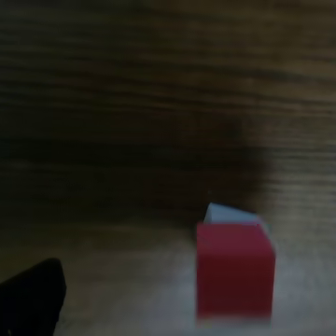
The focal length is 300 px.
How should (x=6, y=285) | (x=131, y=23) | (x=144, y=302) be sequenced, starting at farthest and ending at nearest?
(x=144, y=302)
(x=131, y=23)
(x=6, y=285)

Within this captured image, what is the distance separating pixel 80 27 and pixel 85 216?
0.282 ft

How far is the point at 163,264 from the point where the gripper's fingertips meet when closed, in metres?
0.060

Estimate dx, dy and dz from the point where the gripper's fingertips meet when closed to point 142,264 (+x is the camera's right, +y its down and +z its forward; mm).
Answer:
(-25, 12, 57)

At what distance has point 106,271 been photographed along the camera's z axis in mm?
155

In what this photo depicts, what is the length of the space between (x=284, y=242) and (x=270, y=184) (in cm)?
3.1

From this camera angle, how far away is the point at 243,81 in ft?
0.443

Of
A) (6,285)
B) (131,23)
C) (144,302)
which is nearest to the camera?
(6,285)

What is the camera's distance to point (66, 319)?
0.528 feet

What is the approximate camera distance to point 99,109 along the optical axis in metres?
0.142

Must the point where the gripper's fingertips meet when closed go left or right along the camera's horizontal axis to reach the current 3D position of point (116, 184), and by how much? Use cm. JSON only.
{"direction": "left", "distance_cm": 3.6}

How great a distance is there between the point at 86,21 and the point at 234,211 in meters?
0.109

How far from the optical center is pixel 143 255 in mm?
152

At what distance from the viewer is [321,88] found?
5.21 inches

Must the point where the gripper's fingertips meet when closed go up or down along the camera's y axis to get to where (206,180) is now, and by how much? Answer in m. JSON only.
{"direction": "up", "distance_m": 0.030}

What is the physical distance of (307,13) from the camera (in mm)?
128

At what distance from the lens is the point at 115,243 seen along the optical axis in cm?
15.2

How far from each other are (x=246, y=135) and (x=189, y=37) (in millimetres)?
51

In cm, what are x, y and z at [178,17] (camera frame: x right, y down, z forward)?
(0.5, -6.6, 13.3)

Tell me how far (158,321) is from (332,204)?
0.107m

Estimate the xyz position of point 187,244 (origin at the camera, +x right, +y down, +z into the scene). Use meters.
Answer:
(0.010, 0.038, 0.149)

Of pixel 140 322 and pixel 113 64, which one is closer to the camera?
pixel 113 64

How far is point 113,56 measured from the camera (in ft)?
0.452

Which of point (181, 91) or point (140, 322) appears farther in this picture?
point (140, 322)

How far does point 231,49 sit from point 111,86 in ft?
0.184

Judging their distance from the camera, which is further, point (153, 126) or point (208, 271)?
point (153, 126)

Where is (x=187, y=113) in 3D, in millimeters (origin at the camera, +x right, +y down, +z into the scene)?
(9, -25, 139)
